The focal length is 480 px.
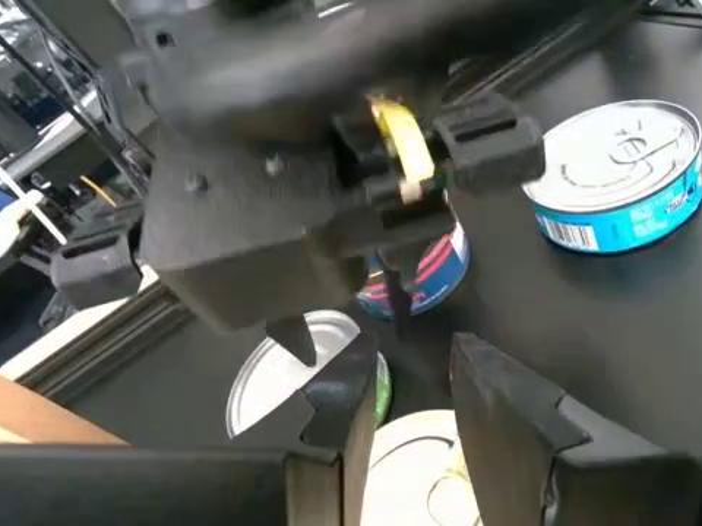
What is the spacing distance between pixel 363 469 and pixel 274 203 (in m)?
0.060

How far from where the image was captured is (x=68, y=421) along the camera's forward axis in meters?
0.193

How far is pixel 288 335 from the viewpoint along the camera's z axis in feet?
0.681

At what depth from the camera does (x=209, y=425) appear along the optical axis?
0.303 metres

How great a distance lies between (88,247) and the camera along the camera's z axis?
16.4cm

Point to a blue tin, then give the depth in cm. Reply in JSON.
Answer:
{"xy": [620, 176], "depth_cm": 21.7}

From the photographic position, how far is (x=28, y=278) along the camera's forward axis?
6.832ft

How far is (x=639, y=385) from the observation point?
0.180 m

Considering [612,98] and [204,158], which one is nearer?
[204,158]

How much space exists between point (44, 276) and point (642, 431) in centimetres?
238.6

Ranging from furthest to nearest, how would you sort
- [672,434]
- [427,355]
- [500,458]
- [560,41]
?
[560,41], [427,355], [672,434], [500,458]

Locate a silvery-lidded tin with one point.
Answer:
[291, 367]

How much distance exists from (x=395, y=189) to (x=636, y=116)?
7.76 inches

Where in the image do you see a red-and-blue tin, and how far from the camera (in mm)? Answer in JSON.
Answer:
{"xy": [429, 278], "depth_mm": 255}

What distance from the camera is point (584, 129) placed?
251mm

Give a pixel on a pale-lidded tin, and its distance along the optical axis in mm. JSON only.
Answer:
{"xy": [416, 466], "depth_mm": 197}

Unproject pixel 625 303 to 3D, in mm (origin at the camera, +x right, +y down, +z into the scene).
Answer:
(123, 18, 206)

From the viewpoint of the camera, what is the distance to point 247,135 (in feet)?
0.362

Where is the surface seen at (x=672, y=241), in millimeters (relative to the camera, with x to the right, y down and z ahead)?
(150, -10, 213)

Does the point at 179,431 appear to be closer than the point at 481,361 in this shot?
No

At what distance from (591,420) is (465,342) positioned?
3.6cm
